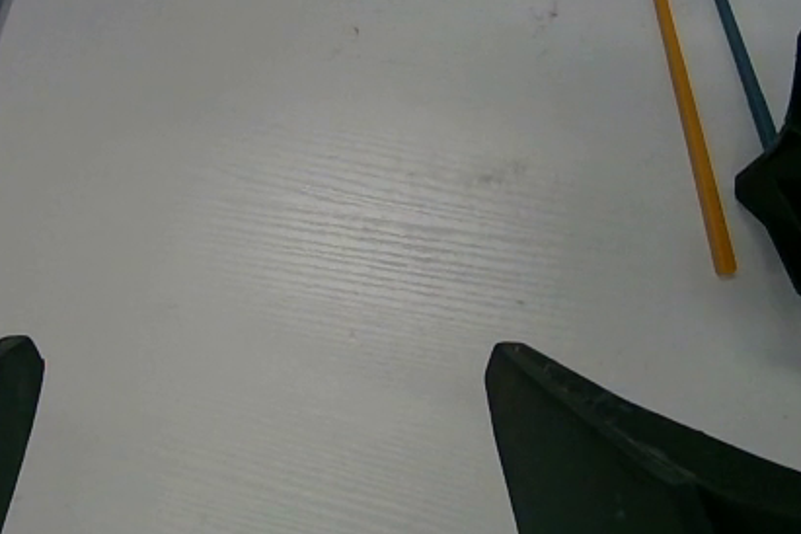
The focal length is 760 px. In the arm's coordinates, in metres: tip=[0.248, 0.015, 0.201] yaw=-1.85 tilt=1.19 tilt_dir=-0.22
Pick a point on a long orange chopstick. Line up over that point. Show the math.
Long orange chopstick: at (702, 170)
Where the gripper would land: (341, 437)
Error right in the picture ≈ 0.160 m
Error up in the picture ≈ 0.113 m
Picture right, in the arm's axes = (cos(yaw), sin(yaw)) = (cos(-1.85), sin(-1.85)) = (-0.276, -0.961)
Picture up, in the arm's axes = (-sin(yaw), cos(yaw)) = (0.961, -0.276)
Move = error right × picture right + error up × picture up = 0.160 × (-0.276, -0.961) + 0.113 × (0.961, -0.276) = (0.064, -0.185) m
Goal = tip + move = (0.248, 0.015) + (0.064, -0.185) = (0.312, -0.170) m
Distance to move = √(0.064² + (-0.185)²) = 0.196 m
Lined up before moving (within 0.02 m)? 0.196 ≥ 0.02, so no
